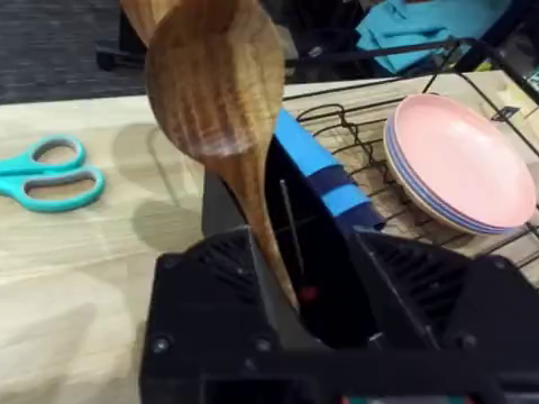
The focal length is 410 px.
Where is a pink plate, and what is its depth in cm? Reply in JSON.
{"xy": [469, 168], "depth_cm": 47.1}
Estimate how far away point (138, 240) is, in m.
0.352
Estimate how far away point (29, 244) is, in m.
0.325
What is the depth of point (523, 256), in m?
0.466
